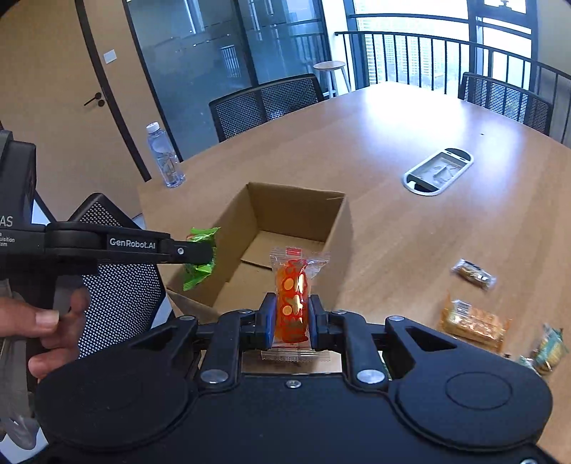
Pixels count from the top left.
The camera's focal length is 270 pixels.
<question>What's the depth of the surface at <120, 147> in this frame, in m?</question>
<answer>1.63 metres.</answer>
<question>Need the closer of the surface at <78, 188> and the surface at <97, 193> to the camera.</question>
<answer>The surface at <97, 193>.</answer>
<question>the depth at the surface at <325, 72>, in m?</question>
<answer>2.04 metres.</answer>
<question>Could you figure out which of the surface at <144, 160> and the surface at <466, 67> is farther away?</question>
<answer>The surface at <144, 160>.</answer>
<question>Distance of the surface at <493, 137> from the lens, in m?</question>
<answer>0.59 metres.</answer>
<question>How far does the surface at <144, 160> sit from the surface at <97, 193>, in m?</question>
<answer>1.47 metres.</answer>
